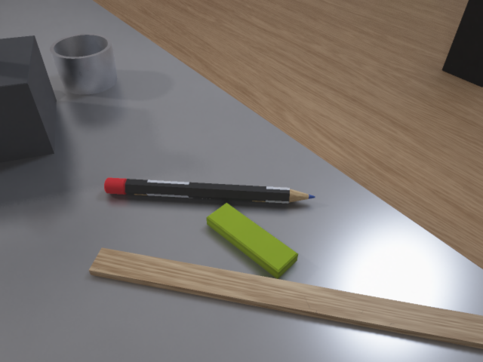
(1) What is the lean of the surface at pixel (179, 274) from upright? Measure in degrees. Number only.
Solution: 90
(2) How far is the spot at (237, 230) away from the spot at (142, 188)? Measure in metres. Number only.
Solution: 0.07
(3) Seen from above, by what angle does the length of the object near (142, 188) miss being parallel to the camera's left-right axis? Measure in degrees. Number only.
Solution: 4
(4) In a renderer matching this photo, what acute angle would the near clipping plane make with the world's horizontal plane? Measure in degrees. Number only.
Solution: 48
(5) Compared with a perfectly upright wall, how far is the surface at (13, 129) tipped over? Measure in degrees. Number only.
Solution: 0
